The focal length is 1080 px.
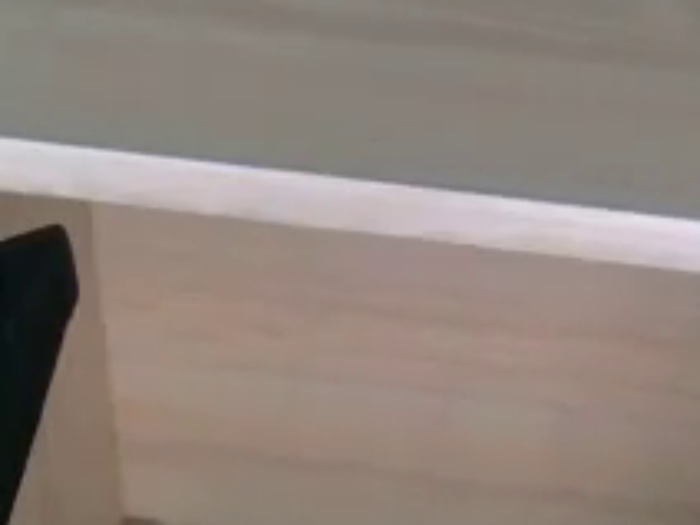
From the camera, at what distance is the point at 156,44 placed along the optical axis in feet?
1.324

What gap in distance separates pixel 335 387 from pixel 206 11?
64.0 cm

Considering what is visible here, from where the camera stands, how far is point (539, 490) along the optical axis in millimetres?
1078

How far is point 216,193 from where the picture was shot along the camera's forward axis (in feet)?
1.114

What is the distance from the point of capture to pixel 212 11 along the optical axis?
0.433m

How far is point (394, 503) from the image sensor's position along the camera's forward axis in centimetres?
111.6

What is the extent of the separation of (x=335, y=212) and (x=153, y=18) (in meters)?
0.135

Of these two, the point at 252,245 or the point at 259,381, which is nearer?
the point at 252,245

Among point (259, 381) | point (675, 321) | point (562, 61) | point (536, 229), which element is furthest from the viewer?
point (259, 381)

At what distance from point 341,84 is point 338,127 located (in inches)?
1.26

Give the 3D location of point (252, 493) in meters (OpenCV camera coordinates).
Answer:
(-0.098, 0.241, 1.131)

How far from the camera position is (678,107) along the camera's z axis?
1.275 ft

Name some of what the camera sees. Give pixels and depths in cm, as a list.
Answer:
- counter (688,212): 32.7 cm

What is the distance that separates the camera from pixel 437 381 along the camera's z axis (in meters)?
1.013

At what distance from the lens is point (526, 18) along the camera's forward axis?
1.465ft

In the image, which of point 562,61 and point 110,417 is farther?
point 110,417

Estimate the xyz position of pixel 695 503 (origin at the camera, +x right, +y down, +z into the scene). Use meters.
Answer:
(0.346, 0.242, 1.062)

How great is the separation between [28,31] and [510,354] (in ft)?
2.153
